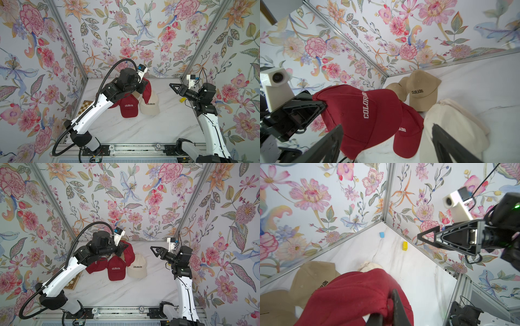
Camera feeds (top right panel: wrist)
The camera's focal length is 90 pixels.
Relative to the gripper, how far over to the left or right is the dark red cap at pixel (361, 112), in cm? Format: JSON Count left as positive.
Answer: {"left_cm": 6.3}
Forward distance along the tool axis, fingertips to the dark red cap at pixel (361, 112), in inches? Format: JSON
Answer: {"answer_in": 3.8}
